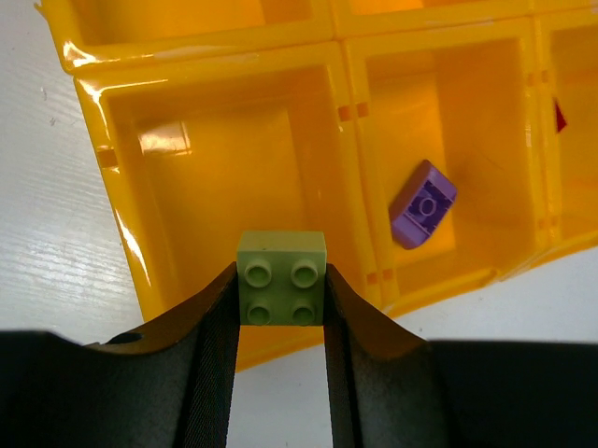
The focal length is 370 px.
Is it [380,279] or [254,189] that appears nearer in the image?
[380,279]

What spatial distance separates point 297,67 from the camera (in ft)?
0.565

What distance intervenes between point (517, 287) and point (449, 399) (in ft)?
1.161

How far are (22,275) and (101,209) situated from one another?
60 mm

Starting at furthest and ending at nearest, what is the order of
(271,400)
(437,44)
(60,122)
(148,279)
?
(271,400) → (60,122) → (437,44) → (148,279)

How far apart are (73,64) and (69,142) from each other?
87mm

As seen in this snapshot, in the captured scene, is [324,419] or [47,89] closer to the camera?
[47,89]

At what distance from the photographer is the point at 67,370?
0.132ft

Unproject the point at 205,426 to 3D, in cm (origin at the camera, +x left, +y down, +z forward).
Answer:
(2.2, 4.7, 8.5)

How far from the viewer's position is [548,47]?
0.210 m

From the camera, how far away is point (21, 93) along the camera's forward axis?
0.206 m

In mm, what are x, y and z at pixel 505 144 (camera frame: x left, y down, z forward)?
(-133, -52, 231)

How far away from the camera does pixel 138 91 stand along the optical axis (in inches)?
6.08

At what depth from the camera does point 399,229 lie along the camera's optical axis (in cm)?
26.3

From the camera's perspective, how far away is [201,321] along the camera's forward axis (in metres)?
0.085

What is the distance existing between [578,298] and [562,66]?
219 millimetres

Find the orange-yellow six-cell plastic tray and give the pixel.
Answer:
(215,77)

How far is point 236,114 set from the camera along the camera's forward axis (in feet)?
0.782
